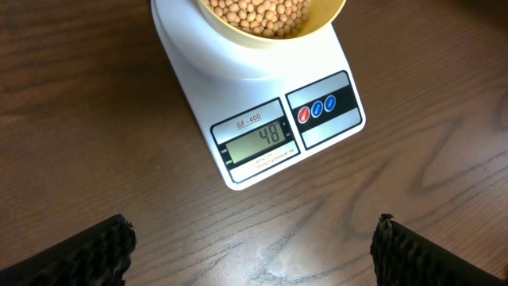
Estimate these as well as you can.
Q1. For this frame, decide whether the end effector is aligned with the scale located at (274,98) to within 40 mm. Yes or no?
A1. Yes.

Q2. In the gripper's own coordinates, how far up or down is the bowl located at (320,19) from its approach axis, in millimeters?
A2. Up: 71 mm.

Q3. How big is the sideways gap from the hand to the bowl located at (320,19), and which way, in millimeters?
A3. Right: 46 mm.

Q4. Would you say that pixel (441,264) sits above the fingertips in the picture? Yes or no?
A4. No.

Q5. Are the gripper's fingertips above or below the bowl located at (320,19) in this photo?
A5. Below.

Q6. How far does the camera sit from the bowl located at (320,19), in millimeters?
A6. 184 mm.

